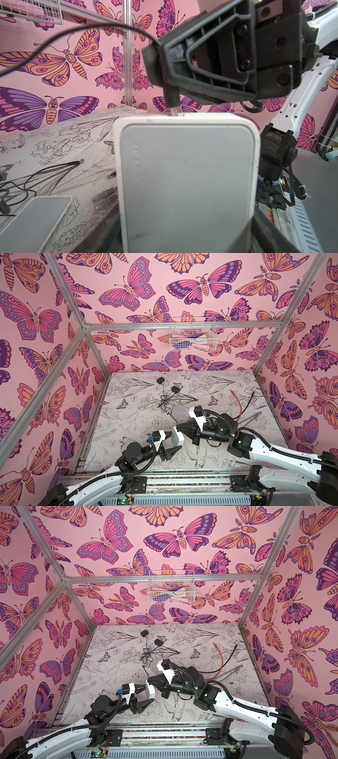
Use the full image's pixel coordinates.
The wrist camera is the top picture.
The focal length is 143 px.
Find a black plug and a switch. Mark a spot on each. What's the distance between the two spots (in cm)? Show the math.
Black plug: at (172, 98), depth ≈ 7.4 cm
Switch: at (187, 175), depth ≈ 6.9 cm
Difference in the image plane ≈ 3.6 cm
Depth difference = 7.4 − 6.9 = 0.5 cm
Distance = √(difference in the image plane² + depth difference²) = √(3.6² + 0.5²) = 3.6 cm
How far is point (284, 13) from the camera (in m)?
0.096
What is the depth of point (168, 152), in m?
0.068
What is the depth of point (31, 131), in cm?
49.6
